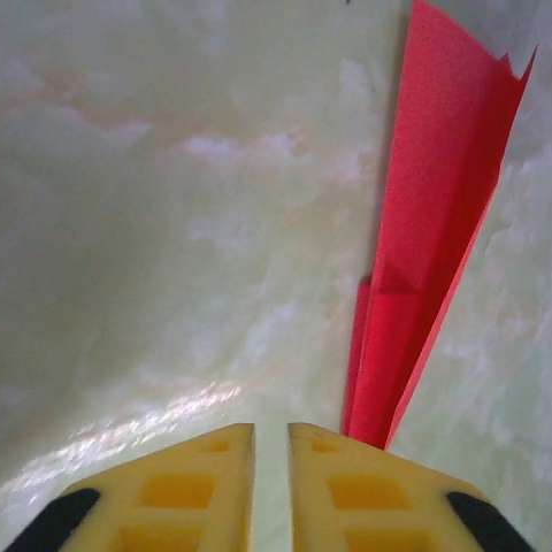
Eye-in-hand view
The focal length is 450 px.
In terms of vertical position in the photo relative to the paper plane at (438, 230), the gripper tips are further down.
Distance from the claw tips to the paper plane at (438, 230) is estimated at 0.119m.
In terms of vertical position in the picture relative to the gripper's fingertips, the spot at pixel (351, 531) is further down.
